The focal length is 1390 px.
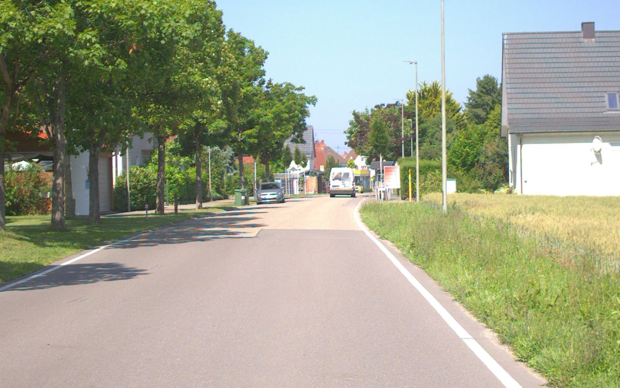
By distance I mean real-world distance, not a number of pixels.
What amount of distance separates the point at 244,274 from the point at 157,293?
3.33 meters

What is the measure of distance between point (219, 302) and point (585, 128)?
63.4 metres

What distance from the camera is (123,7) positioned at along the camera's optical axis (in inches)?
1124

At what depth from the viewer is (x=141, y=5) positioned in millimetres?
29248

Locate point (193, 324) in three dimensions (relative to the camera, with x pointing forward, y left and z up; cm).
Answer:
(1421, 119, -132)

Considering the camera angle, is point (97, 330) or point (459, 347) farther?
point (97, 330)

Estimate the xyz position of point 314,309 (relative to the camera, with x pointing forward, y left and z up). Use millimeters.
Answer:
(15824, -48, -1303)

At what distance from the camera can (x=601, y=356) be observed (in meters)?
9.82

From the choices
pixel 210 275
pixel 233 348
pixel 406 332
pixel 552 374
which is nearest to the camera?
pixel 552 374

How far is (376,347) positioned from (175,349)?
1.80m

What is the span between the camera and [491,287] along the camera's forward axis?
16.9 meters

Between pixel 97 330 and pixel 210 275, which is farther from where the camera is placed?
pixel 210 275

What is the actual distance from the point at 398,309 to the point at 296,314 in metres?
1.32

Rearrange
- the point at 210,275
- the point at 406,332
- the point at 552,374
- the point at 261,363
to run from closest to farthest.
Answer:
the point at 552,374 → the point at 261,363 → the point at 406,332 → the point at 210,275

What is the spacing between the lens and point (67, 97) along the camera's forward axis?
133ft

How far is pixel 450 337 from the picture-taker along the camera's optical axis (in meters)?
13.2

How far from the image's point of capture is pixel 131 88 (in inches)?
1554

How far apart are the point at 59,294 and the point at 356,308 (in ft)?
14.8

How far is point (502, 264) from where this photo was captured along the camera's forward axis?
1893 cm

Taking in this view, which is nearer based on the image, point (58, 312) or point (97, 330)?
point (97, 330)

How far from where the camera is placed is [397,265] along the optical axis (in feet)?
77.5

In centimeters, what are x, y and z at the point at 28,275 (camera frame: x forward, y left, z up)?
(2276, 459, -132)

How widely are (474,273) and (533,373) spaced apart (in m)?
8.47
